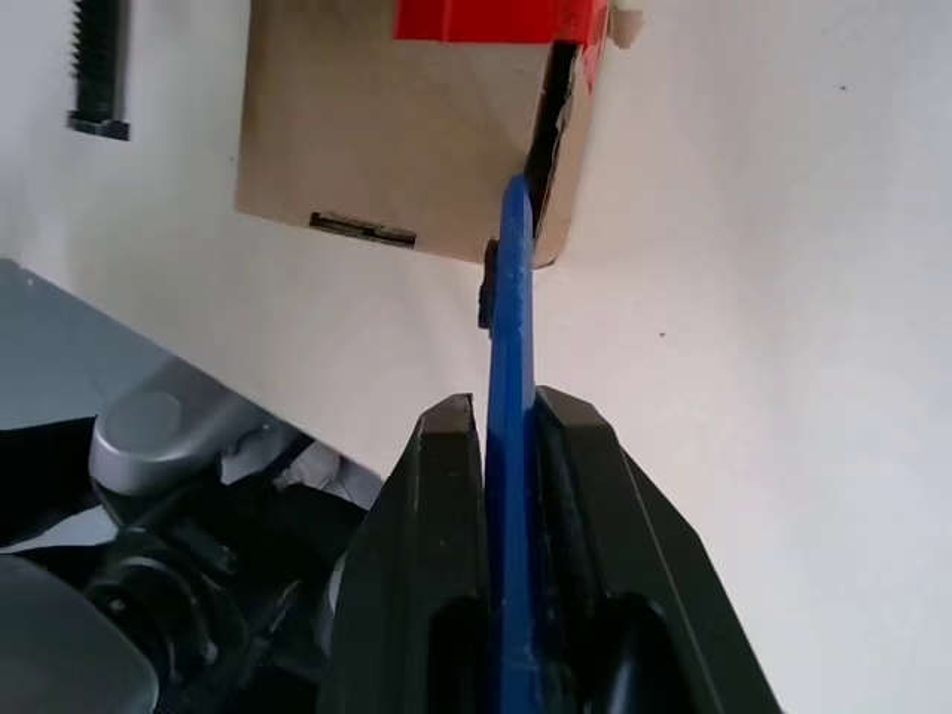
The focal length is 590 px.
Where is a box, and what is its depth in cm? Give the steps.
Position in the image: (384, 140)
Endpoints: (386, 243), (424, 42)
Size in the image = sqrt((424 - 386)^2 + (243 - 42)^2) = 205 px
True size: about 4.9 cm
Depth = focal length * true size / size in the image = 590 * 4.9 / 205 = 14.1 cm
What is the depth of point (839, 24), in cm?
16.9
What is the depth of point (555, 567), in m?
0.07
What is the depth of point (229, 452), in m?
0.44
